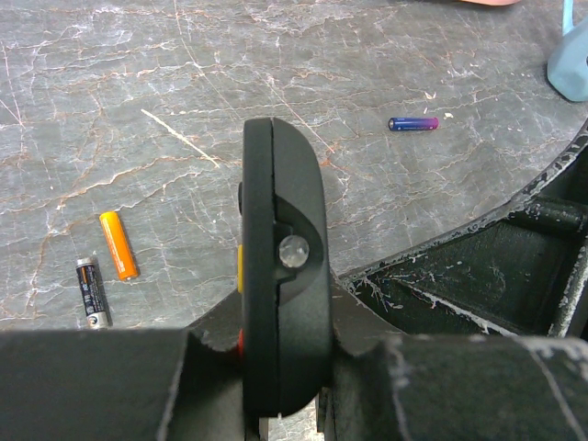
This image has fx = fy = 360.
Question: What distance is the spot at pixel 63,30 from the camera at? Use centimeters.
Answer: 26.3 centimeters.

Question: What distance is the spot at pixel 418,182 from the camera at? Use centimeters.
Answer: 28.9 centimeters.

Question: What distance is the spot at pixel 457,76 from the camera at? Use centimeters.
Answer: 34.1 centimeters.

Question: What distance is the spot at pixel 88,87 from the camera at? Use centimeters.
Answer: 25.2 centimeters.

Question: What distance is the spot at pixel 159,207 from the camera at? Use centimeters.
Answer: 23.5 centimeters.

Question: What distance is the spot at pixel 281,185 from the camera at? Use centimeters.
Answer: 8.3 centimeters.

